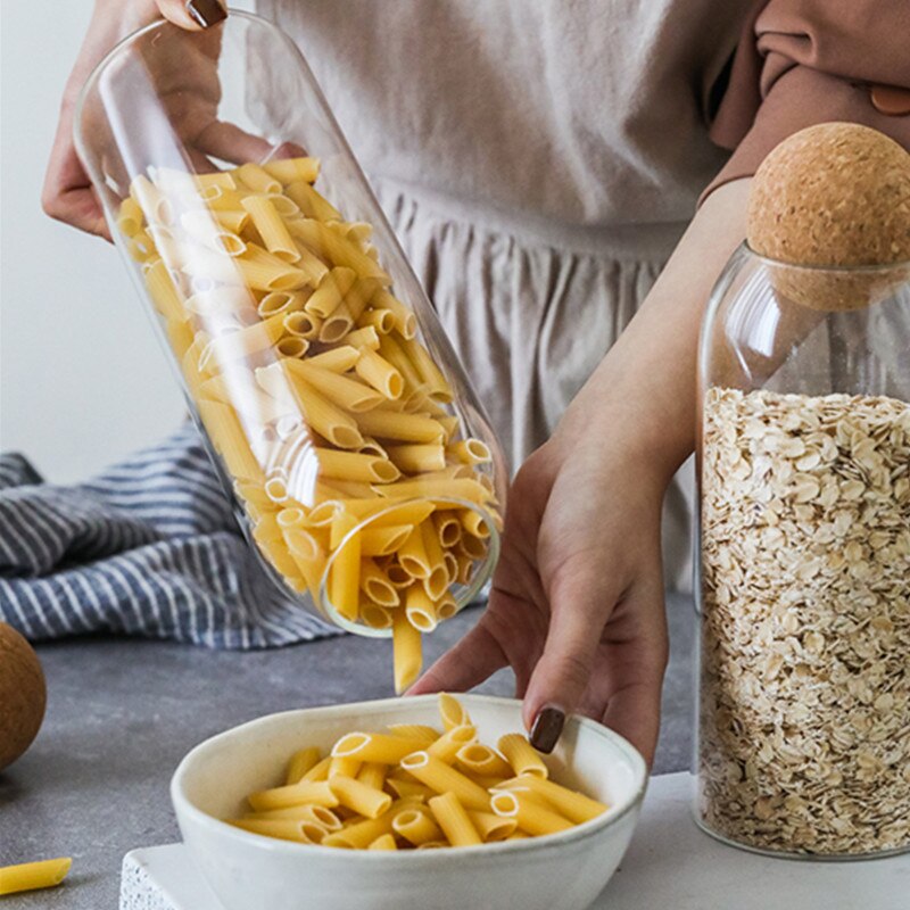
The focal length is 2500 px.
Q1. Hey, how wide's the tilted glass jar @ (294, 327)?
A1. 8.6cm

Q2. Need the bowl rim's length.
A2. 14.4cm

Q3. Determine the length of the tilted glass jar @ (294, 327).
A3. 22.4cm

